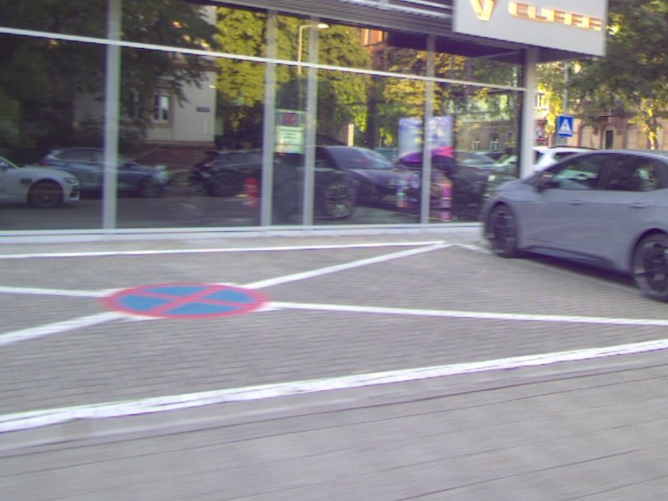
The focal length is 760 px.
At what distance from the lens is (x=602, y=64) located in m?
15.5

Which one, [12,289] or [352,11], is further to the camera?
[352,11]

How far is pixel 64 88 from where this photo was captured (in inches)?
969

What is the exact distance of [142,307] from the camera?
6612mm

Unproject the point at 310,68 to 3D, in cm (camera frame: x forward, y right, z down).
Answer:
(1130, -34, -259)

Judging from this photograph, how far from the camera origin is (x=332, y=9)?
1128 centimetres

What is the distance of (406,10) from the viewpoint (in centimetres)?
1181

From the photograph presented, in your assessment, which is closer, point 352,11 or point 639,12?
point 352,11

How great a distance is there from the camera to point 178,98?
34702 mm

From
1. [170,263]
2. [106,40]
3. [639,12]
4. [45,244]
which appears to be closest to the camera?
[170,263]

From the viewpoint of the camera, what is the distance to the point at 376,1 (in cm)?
1074

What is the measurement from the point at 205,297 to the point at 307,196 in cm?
479

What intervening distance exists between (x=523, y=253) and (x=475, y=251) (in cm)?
68

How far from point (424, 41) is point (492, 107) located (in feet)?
99.8

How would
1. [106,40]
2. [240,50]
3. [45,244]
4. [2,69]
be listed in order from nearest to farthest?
[45,244] → [106,40] → [240,50] → [2,69]

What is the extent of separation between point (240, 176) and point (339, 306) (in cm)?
513

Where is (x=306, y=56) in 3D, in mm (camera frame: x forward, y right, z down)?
(11171, -387, -2744)

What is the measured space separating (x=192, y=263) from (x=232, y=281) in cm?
102

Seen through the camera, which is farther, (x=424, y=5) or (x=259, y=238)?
(x=424, y=5)

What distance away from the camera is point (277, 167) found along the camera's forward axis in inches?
451

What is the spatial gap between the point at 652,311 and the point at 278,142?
241 inches

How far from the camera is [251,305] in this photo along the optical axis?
6.81 m

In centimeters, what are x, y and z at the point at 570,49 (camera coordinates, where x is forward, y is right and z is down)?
(1294, 420, -344)
